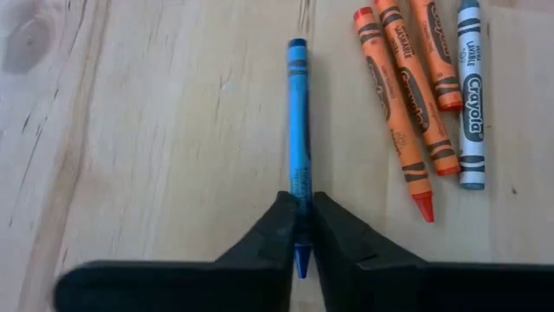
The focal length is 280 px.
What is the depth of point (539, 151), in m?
0.118
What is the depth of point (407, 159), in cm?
10.7
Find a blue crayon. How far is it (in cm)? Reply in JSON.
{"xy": [298, 121], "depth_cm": 10.4}
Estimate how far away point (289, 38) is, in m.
0.119
